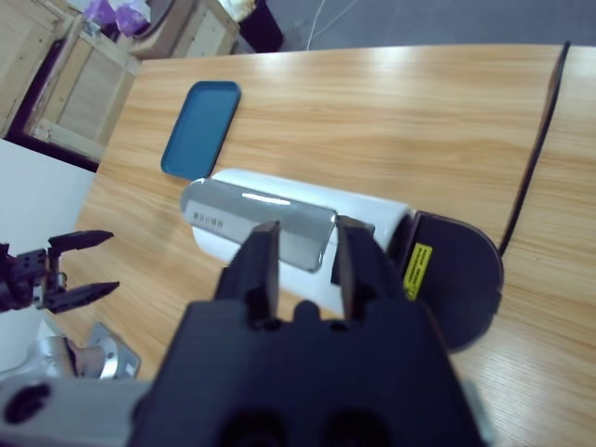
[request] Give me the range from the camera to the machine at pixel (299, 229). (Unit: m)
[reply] 0.21 m.
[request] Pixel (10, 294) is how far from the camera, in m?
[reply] 0.32 m.
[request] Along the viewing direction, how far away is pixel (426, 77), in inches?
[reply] 17 in.
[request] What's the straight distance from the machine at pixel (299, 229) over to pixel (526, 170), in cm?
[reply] 32 cm.
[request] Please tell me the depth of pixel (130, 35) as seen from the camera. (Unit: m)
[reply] 1.10 m.
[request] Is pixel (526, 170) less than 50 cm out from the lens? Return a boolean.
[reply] True
